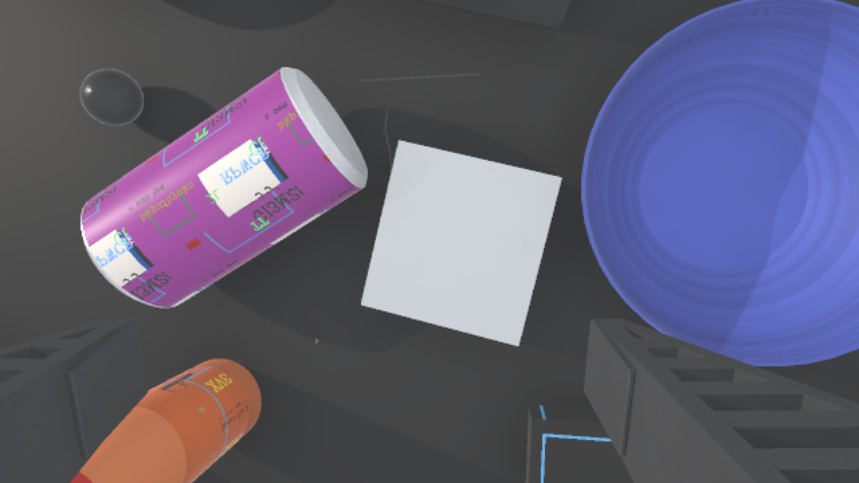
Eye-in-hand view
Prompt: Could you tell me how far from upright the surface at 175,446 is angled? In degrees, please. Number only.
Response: 0

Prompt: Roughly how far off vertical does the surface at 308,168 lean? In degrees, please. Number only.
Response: 56

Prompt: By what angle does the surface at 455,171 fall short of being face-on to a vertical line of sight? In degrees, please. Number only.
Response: 0

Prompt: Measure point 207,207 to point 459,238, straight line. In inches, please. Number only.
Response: 4.4

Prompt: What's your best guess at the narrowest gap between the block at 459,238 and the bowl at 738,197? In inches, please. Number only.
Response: 0.3

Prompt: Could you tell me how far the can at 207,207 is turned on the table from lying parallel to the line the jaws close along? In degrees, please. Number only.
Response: 32

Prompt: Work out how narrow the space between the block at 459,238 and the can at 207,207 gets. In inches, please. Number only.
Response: 0.5

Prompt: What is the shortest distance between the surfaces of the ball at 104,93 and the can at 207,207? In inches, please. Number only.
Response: 1.5

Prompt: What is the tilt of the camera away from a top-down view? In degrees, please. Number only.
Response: 7

